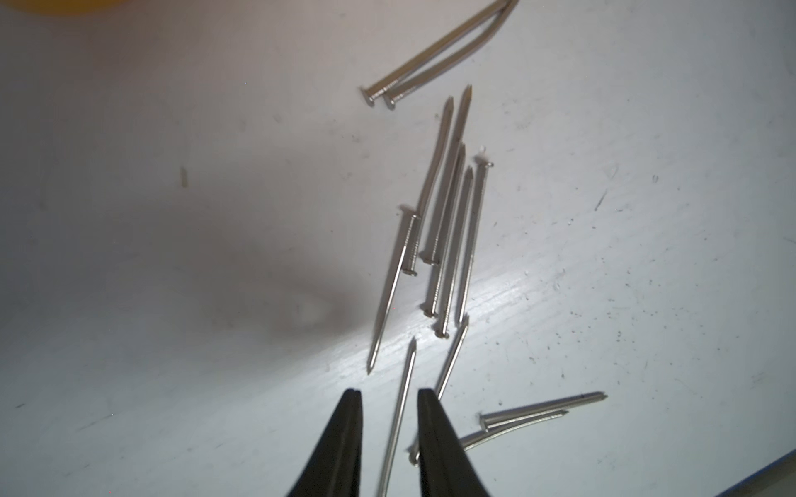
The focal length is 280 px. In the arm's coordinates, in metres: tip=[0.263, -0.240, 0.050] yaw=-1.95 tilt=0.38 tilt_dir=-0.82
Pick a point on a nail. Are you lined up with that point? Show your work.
Nail: pixel (432, 174)
Going straight down, the gripper lands at: (380, 346)
Offset right in the image: about 0.023 m
Offset up in the image: about 0.075 m
Image right, in the arm's axes = (cos(yaw), sin(yaw)) = (cos(-1.95), sin(-1.95)) = (-0.370, -0.929)
Image up, in the arm's axes = (-sin(yaw), cos(yaw)) = (0.929, -0.370)
Move = offset right * image right + offset up * image up = 0.023 * (-0.370, -0.929) + 0.075 * (0.929, -0.370) = (0.061, -0.049) m
New position = tip + move = (0.263, -0.240) + (0.061, -0.049) = (0.324, -0.289) m
Length of the move = sqrt(0.061^2 + (-0.049)^2) = 0.078 m
Lined up (within 0.02 m)? 0.078 >= 0.02, so no
